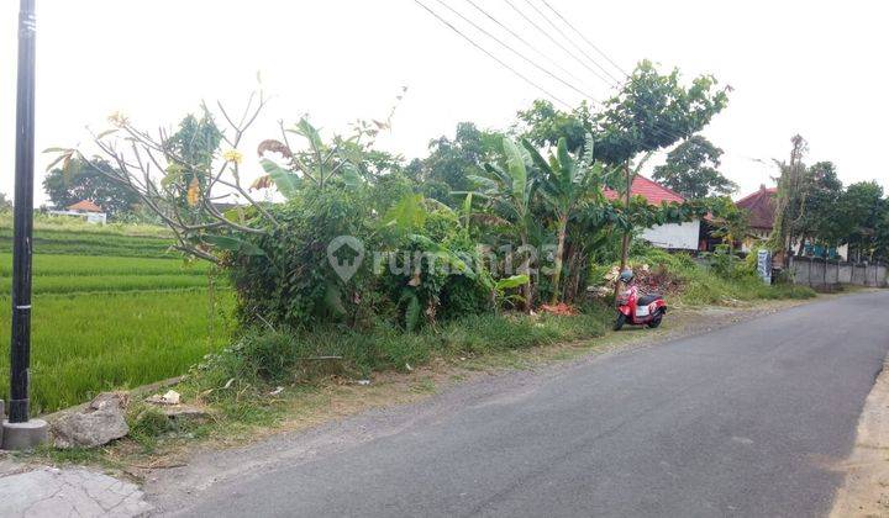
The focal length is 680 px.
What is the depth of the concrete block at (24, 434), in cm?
472.7
